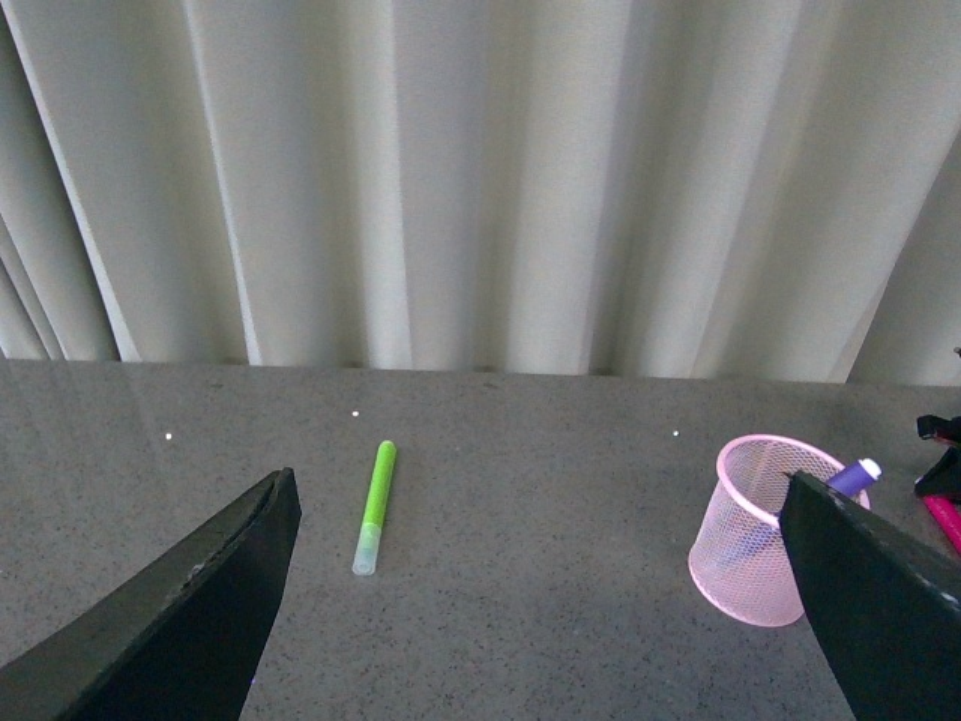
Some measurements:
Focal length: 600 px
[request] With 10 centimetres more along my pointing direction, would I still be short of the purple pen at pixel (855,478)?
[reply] yep
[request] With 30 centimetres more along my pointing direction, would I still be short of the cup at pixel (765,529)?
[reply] nope
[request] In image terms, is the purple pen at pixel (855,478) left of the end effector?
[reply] nope
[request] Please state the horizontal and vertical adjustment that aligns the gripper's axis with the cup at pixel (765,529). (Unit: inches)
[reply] right 6.4 inches, then down 7.5 inches
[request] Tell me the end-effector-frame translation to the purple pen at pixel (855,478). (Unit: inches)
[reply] right 8.7 inches, then down 6.7 inches, then forward 8.0 inches
